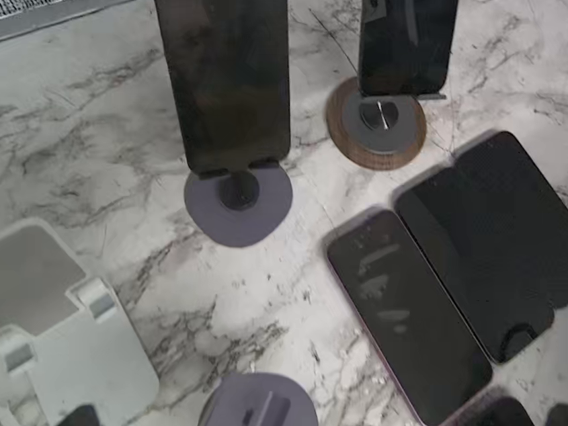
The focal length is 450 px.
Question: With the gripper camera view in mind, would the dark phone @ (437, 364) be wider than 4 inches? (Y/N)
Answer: N.

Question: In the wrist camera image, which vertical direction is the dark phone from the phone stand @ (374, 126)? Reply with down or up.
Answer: down

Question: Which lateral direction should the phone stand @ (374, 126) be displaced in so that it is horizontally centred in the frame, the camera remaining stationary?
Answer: left

